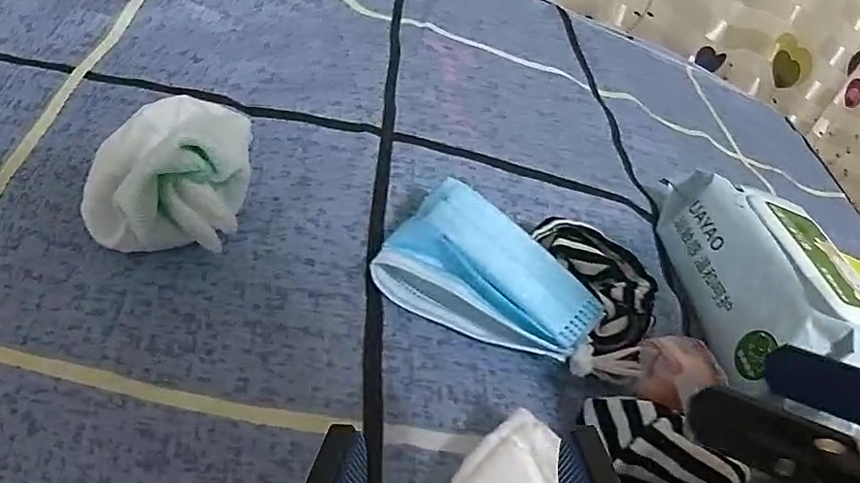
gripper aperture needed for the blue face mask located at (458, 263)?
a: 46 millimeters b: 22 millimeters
a
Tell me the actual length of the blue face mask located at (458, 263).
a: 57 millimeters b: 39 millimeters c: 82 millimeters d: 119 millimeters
c
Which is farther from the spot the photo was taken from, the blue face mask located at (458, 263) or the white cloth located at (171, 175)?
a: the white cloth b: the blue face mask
b
